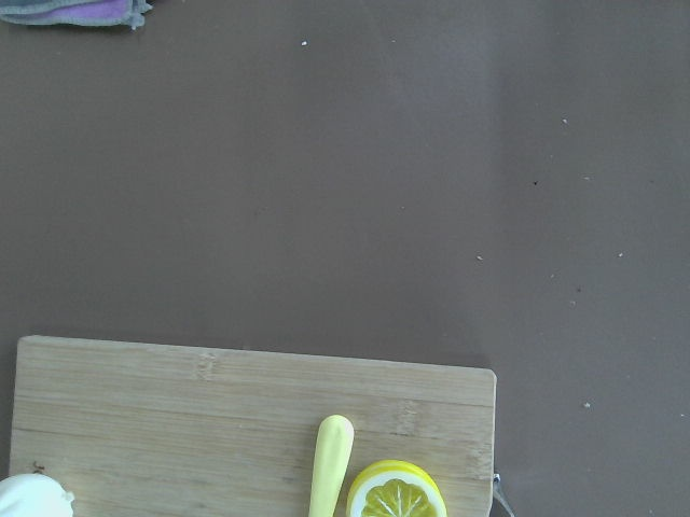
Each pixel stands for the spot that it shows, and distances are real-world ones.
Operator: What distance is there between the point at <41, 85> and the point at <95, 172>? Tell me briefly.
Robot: Around 83 mm, point to point.
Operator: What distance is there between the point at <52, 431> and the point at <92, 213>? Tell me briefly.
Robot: Around 157 mm, point to point.
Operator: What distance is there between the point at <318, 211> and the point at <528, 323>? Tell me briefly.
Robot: Around 157 mm, point to point.
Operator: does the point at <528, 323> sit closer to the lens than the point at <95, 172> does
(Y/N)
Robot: Y
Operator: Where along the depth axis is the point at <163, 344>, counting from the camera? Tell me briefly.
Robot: Looks like 356 mm.
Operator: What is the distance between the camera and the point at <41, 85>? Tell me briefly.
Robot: I'd say 379 mm.
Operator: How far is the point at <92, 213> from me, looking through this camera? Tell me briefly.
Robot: 369 mm or so.
